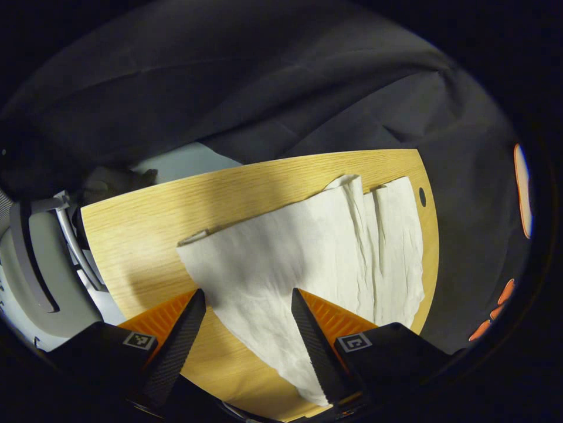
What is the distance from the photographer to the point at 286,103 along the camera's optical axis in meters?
0.48

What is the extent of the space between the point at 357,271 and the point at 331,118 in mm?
540

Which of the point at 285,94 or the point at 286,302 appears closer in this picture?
the point at 286,302

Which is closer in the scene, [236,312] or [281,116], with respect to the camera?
[236,312]

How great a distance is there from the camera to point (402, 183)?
0.34 meters

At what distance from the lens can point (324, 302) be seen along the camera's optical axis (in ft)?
0.39

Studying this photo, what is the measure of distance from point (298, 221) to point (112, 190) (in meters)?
0.52

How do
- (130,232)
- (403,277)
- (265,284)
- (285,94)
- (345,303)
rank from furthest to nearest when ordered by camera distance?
(285,94) → (403,277) → (345,303) → (265,284) → (130,232)

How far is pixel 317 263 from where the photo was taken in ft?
0.66

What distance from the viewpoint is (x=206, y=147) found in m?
0.80

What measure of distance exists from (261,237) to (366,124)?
0.57m

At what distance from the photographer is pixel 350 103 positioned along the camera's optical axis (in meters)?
0.46

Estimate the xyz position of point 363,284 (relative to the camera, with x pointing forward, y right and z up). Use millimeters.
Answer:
(244, 129, -121)

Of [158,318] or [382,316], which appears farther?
[382,316]

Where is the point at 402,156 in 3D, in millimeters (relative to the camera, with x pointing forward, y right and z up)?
(377, 307, 151)

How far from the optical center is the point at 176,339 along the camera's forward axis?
62 mm

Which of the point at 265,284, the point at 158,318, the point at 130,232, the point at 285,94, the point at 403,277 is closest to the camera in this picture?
the point at 158,318

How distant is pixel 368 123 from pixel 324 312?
2.014ft

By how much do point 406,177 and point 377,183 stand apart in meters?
0.14

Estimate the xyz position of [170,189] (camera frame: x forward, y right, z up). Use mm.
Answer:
(137, -92, 22)

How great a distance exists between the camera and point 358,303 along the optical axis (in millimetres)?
236

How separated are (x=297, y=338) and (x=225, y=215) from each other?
7.15 inches

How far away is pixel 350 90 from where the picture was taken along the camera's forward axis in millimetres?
412
